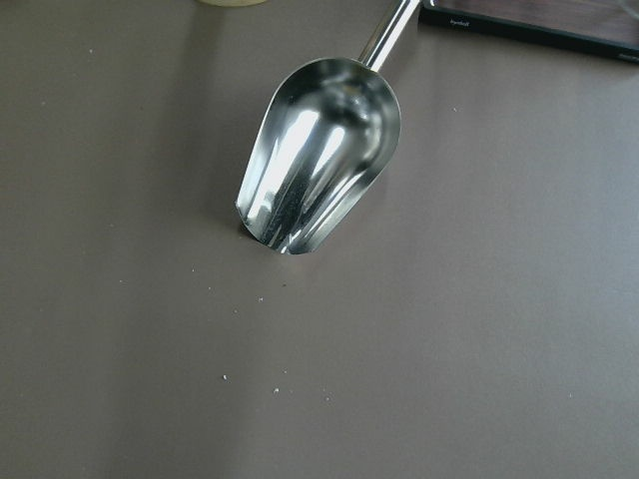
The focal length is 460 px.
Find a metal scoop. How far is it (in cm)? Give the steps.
Pixel: (319, 165)
Edges: (271, 97), (397, 144)
Size in pixels = √((397 - 271)² + (144 - 97)²) = 134 px
Actual size ≈ 9.7 cm
Depth = focal length × actual size / size in pixels = 460 × 9.7 / 134 = 33.3 cm
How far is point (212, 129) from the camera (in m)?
0.371
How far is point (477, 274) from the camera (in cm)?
36.2
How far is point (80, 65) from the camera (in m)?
0.374
